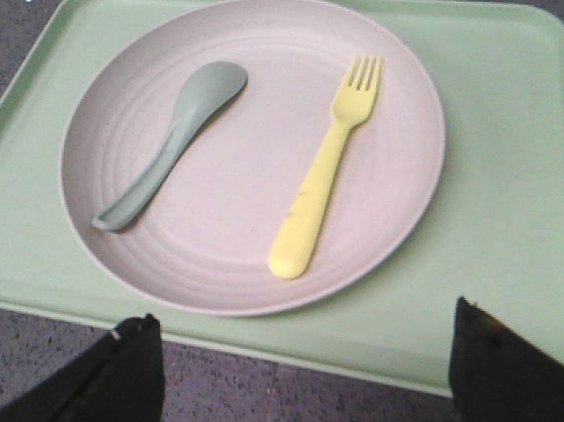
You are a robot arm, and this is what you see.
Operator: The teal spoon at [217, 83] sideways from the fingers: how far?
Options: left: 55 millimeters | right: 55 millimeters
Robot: left: 55 millimeters
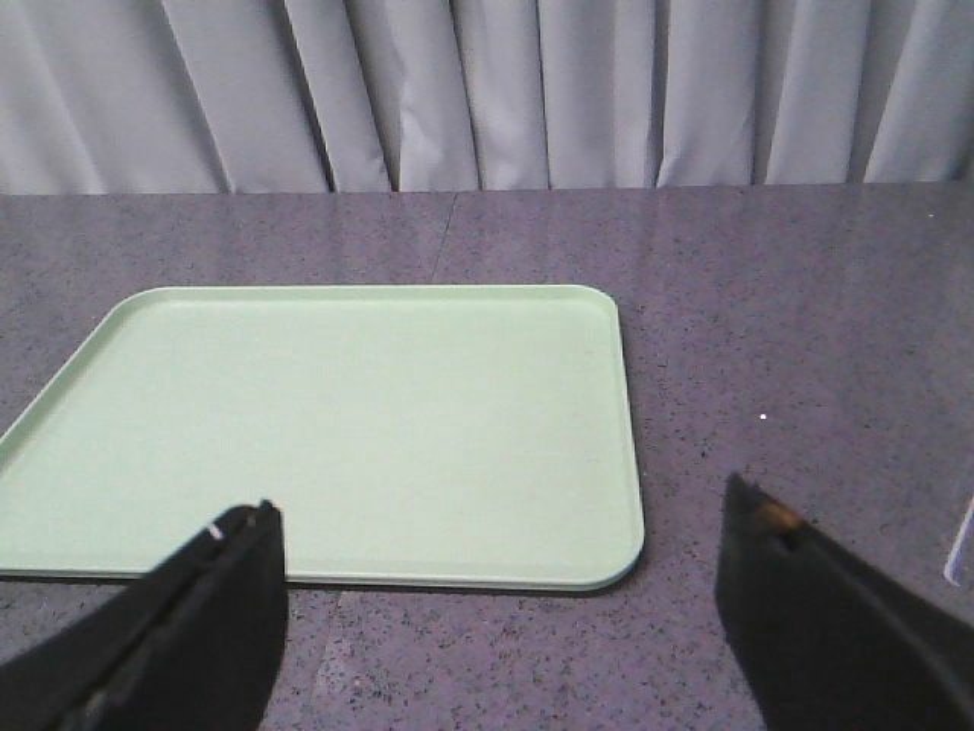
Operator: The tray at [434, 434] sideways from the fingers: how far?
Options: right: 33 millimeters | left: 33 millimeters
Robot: left: 33 millimeters
